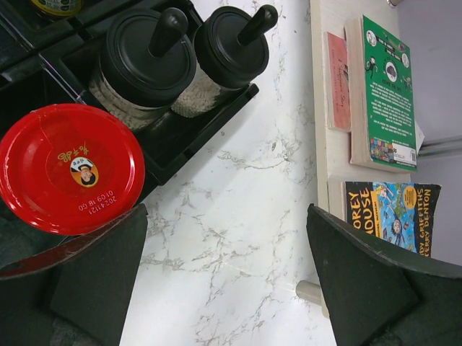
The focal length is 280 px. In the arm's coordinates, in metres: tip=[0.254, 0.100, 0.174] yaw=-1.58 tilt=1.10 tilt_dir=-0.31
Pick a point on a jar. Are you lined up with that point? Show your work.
Jar: pixel (145, 68)
Going straight down, the gripper lands at: (144, 215)
Offset right in the picture: about -0.035 m
Offset up in the picture: about 0.094 m
Picture right, in the arm's axes = (cos(yaw), sin(yaw)) = (cos(-1.58), sin(-1.58)) = (-0.009, -1.000)
Picture up, in the arm's axes = (-sin(yaw), cos(yaw)) = (1.000, -0.009)
Move = offset right * picture right + offset up * picture up = -0.035 * (-0.009, -1.000) + 0.094 * (1.000, -0.009) = (0.094, 0.034) m
New position = tip + move = (0.254, 0.100) + (0.094, 0.034) = (0.348, 0.134) m
Length of the move = sqrt(0.094^2 + 0.034^2) = 0.100 m
Lined up (within 0.02 m)? 0.100 >= 0.02, so no
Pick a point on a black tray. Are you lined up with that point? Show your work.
Black tray: pixel (167, 133)
Going straight down, the gripper lands at: (144, 215)
Offset right in the picture: about 0.019 m
Offset up in the picture: about 0.087 m
Picture right, in the arm's axes = (cos(yaw), sin(yaw)) = (cos(-1.58), sin(-1.58)) = (-0.009, -1.000)
Picture up, in the arm's axes = (-sin(yaw), cos(yaw)) = (1.000, -0.009)
Move = offset right * picture right + offset up * picture up = 0.019 * (-0.009, -1.000) + 0.087 * (1.000, -0.009) = (0.087, -0.020) m
New position = tip + move = (0.254, 0.100) + (0.087, -0.020) = (0.341, 0.080) m
Length of the move = sqrt(0.087^2 + (-0.020)^2) = 0.089 m
Lined up (within 0.02 m)? 0.089 >= 0.02, so no
